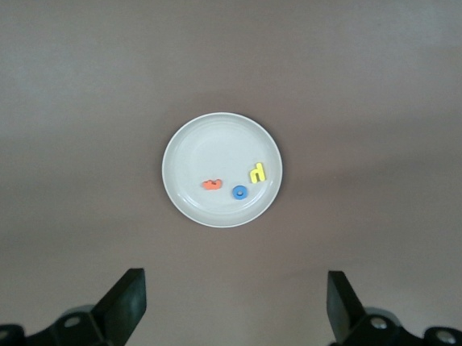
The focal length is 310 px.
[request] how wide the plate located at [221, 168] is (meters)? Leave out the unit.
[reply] 0.198
